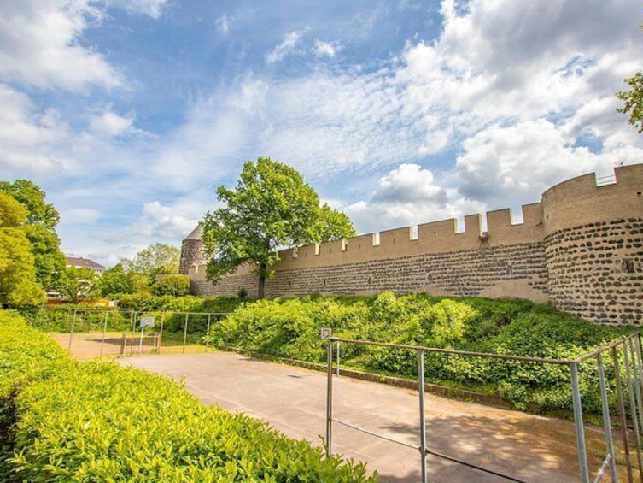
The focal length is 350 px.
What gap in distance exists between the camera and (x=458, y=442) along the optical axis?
5.27m

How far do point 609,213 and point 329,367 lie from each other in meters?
9.59

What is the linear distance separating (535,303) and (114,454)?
1208cm

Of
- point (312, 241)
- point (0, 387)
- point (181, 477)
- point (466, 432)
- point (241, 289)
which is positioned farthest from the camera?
point (241, 289)

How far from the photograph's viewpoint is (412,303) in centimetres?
1275

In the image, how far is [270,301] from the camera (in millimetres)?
21260

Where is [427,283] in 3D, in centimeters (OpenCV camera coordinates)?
(439, 173, 1436)

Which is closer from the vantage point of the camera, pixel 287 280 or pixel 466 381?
pixel 466 381

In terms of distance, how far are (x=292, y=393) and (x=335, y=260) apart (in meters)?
11.0

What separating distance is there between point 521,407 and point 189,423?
6.87m

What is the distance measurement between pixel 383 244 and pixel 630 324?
944cm

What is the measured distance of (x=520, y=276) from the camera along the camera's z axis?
1173cm

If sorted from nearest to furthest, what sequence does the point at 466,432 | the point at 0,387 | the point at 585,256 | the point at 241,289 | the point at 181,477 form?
the point at 181,477
the point at 0,387
the point at 466,432
the point at 585,256
the point at 241,289

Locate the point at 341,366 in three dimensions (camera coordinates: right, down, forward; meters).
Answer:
(0.66, 3.95, 11.12)

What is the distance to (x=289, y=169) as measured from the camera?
71.0ft

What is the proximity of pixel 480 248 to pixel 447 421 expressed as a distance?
319 inches

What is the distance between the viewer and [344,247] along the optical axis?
1848 centimetres

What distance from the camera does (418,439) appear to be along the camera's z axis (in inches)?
211

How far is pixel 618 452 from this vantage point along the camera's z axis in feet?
16.5

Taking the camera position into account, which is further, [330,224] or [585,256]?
[330,224]

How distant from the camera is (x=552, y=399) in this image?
6.71 m

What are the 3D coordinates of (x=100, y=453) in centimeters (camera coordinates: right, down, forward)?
(-145, 139, 237)

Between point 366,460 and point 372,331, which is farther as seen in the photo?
point 372,331
